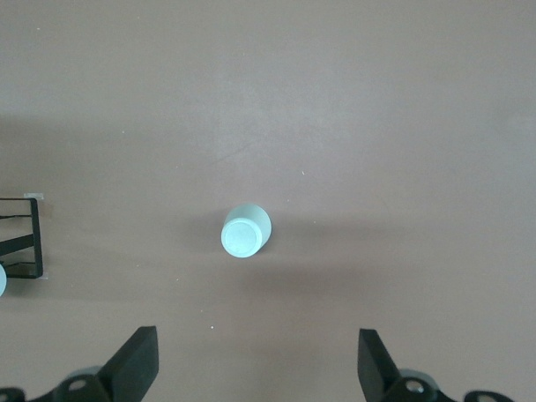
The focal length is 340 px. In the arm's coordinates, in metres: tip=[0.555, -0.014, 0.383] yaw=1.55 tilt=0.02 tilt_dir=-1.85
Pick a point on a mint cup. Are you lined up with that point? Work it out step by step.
Mint cup: pixel (248, 227)
Where the gripper would land: (279, 223)
Gap right in the image ≈ -0.040 m
Gap up in the image ≈ 0.007 m
Image right, in the arm's axes = (cos(yaw), sin(yaw)) = (cos(1.55), sin(1.55)) = (0.021, 1.000)
Image up, in the arm's axes = (-sin(yaw), cos(yaw)) = (-1.000, 0.021)
Move = gap right × image right + gap up × image up = -0.040 × (0.021, 1.000) + 0.007 × (-1.000, 0.021) = (-0.008, -0.040) m
Target = tip + move = (0.555, -0.014) + (-0.008, -0.040) = (0.547, -0.054) m
Distance to move = √((-0.008)² + (-0.040)²) = 0.041 m
Lined up (within 0.02 m)? 0.041 ≥ 0.02, so no
